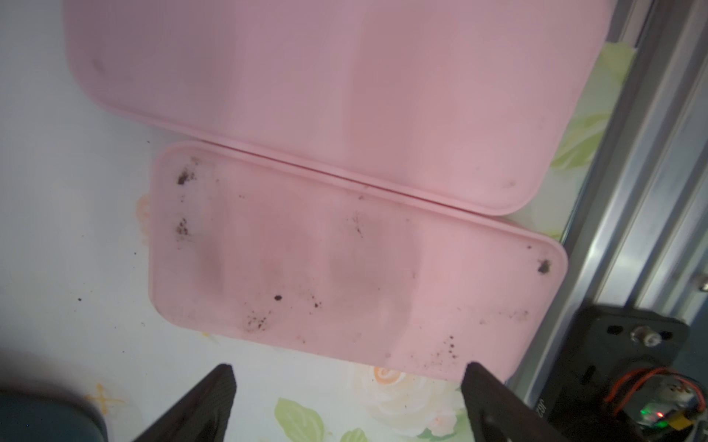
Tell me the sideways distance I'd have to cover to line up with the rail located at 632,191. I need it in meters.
right by 0.156 meters
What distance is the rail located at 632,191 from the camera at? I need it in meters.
0.137 meters
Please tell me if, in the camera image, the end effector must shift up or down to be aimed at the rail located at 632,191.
up
